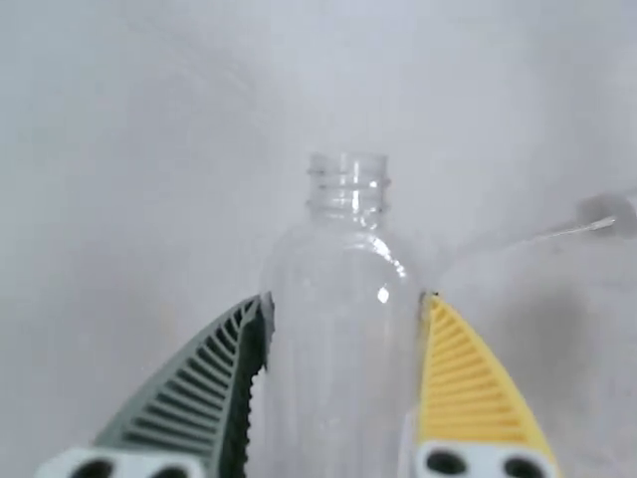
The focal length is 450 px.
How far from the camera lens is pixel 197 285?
0.269 meters

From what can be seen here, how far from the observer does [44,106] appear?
0.295 metres

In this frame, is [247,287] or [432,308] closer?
[432,308]

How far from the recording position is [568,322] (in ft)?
0.826

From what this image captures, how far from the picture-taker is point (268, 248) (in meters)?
0.270

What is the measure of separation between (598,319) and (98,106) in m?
0.329

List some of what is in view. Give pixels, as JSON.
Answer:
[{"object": "uncapped clear bottle", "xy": [345, 250]}]

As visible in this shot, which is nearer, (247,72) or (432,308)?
(432,308)

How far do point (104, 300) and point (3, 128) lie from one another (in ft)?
0.448

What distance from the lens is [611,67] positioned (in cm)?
27.5

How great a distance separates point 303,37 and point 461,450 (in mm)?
275

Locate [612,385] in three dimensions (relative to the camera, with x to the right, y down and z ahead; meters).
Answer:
(0.160, 0.078, 0.245)

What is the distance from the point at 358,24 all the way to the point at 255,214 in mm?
140

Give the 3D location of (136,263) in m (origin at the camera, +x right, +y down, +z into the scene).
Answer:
(-0.110, 0.013, 0.273)

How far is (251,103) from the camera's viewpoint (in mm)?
286

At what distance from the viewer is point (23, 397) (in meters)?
0.265

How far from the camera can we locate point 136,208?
10.99 inches
